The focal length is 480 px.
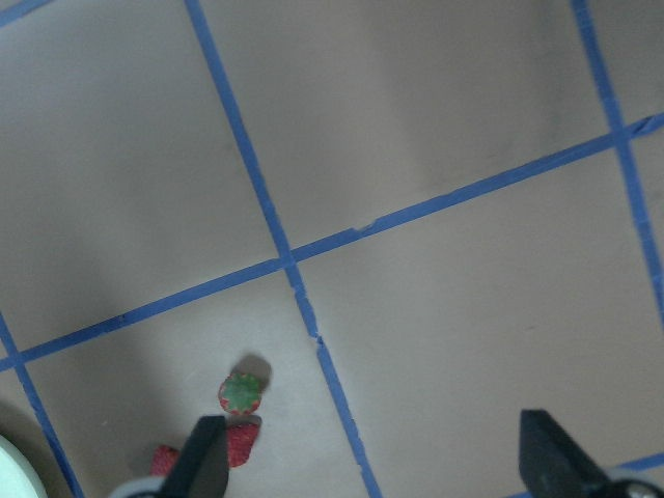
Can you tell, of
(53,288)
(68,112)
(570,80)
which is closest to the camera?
(570,80)

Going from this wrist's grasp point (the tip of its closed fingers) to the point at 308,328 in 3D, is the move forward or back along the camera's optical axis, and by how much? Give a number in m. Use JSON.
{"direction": "forward", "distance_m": 0.202}

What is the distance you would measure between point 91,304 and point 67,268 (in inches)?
1.30

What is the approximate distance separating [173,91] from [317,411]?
0.260m

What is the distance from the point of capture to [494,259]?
344mm

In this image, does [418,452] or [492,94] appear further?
[418,452]

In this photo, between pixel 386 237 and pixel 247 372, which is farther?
pixel 247 372

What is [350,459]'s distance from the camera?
0.376m

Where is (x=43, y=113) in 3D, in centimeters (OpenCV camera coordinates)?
(-21.3, -10.0, 35.2)

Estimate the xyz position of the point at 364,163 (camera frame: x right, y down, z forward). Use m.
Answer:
(0.022, -0.062, 0.341)

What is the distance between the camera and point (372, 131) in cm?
33.7

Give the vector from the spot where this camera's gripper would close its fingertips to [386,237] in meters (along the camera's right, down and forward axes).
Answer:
(0.026, -0.067, 0.187)

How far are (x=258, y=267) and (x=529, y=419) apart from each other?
0.248 m

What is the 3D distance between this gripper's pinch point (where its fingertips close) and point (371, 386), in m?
0.211

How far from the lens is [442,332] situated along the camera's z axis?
355 millimetres

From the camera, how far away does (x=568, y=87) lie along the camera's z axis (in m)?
0.323

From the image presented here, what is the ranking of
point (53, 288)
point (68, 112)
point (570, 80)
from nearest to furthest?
1. point (570, 80)
2. point (68, 112)
3. point (53, 288)

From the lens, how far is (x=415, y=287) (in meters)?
0.352

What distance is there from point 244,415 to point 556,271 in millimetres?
257

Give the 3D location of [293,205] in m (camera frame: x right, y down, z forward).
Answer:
(-0.029, -0.032, 0.349)

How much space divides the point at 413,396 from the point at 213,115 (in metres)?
0.254

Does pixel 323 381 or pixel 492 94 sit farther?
pixel 323 381

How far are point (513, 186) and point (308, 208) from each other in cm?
14.4

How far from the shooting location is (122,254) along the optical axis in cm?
36.4

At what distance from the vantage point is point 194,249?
0.359m

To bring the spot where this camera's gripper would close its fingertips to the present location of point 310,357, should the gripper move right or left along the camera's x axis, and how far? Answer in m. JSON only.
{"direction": "left", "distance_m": 0.030}

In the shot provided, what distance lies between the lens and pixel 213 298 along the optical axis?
36.4 centimetres
